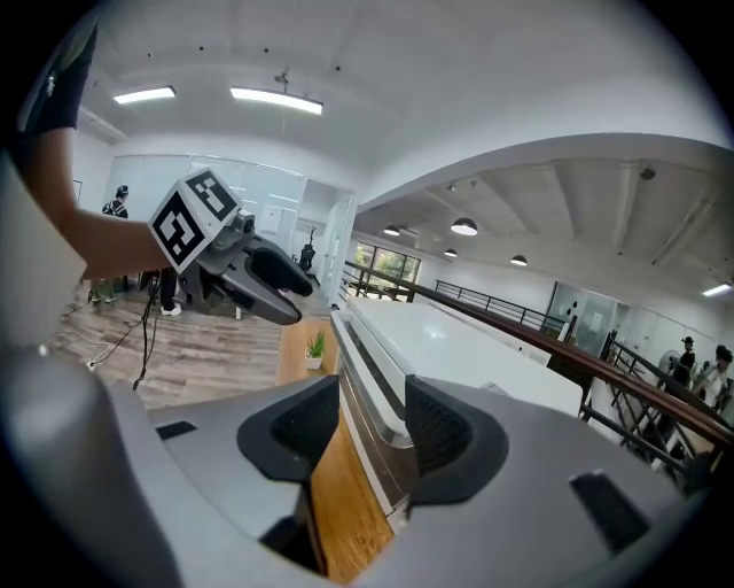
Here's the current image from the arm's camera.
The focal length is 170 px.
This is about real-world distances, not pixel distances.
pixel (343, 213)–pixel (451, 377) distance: 3.55 meters
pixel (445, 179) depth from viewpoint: 1.43 meters
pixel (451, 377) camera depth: 0.16 meters
